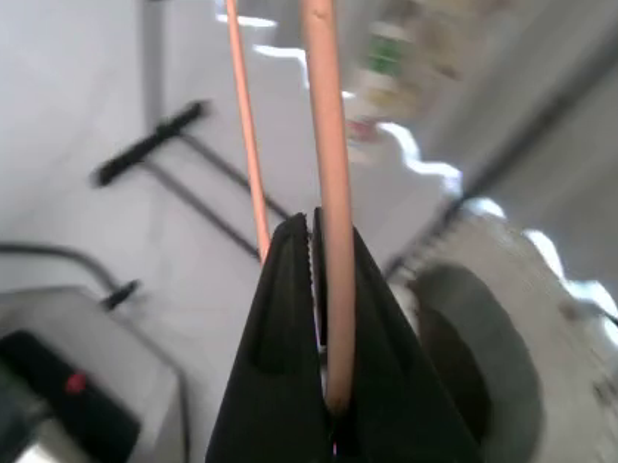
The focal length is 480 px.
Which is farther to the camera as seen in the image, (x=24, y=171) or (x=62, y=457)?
(x=24, y=171)

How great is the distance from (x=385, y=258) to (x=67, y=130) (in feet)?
3.025

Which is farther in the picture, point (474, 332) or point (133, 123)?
point (133, 123)

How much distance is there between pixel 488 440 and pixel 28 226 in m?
1.114

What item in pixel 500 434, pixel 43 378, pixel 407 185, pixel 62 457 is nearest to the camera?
pixel 62 457

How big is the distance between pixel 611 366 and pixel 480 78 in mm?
775

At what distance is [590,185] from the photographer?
1247 millimetres

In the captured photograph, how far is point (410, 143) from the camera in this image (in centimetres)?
149.9

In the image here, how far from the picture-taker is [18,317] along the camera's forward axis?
29.54 inches

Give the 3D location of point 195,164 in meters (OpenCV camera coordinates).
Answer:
(-0.316, -0.186, 1.280)

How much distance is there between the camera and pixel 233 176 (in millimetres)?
1298

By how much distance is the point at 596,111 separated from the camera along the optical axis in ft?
3.703

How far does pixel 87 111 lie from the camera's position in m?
1.254

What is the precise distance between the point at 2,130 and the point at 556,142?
4.620ft

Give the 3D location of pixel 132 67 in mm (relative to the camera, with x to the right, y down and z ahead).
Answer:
(-529, -491, 1364)

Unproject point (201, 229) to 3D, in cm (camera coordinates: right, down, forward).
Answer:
(-28.0, -0.7, 119.7)

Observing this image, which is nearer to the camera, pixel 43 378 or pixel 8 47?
pixel 43 378

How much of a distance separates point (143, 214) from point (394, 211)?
0.696 metres

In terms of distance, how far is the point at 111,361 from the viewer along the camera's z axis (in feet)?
2.520

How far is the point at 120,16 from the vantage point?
4.712 ft

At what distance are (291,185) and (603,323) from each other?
81.4 centimetres

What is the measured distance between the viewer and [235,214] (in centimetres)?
124.7

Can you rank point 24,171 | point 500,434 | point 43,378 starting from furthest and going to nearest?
point 24,171, point 500,434, point 43,378
